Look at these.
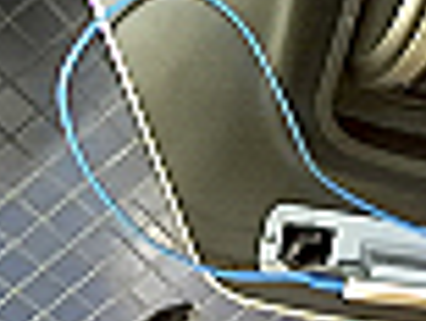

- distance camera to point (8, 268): 0.73 metres
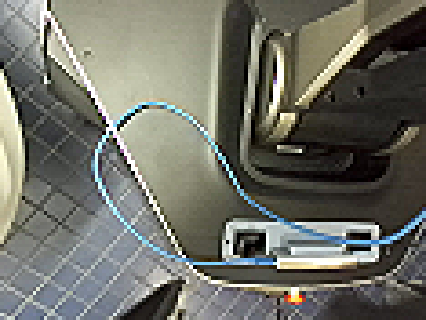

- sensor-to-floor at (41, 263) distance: 0.69 metres
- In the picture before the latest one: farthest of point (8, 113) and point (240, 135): point (8, 113)
